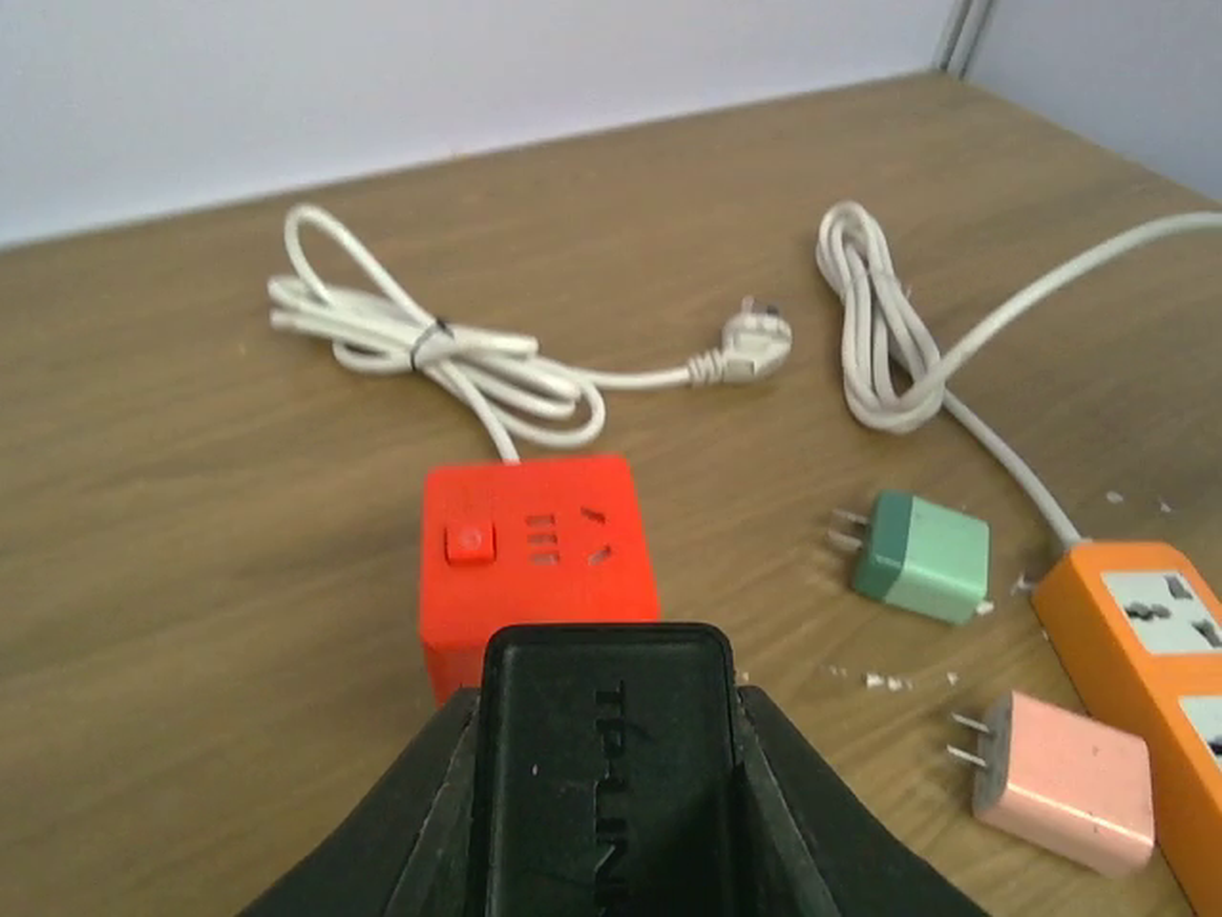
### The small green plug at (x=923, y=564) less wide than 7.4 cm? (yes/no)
yes

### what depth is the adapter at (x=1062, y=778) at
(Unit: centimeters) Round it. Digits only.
23

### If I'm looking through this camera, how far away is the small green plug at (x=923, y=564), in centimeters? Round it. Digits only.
28

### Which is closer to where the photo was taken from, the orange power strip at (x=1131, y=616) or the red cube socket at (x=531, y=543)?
red cube socket

